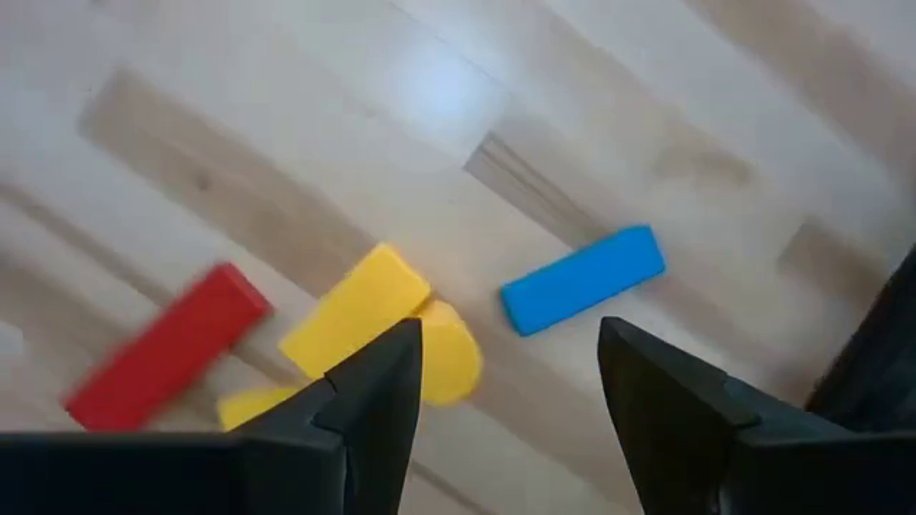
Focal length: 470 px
If the lone blue block seen at 583,279 rolls and bumps the red block seen at 169,348, does the red block seen at 169,348 get pushed right or left as the camera sees it?
left
To shift the view from the lone blue block seen at 583,279 toward the red block seen at 169,348, should the camera pan left or right?
left
